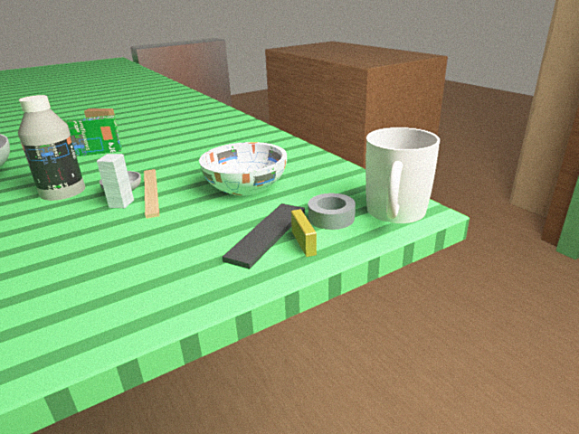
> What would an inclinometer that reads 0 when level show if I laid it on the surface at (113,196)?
Approximately 90 degrees.
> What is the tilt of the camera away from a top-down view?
Approximately 62 degrees.
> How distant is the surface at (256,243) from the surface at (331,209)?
Approximately 4 inches.
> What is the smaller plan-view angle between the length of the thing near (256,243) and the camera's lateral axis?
Approximately 63 degrees.
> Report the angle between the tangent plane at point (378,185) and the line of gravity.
Approximately 3 degrees.
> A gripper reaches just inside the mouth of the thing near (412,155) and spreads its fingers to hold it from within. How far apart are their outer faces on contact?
Approximately 3 inches.
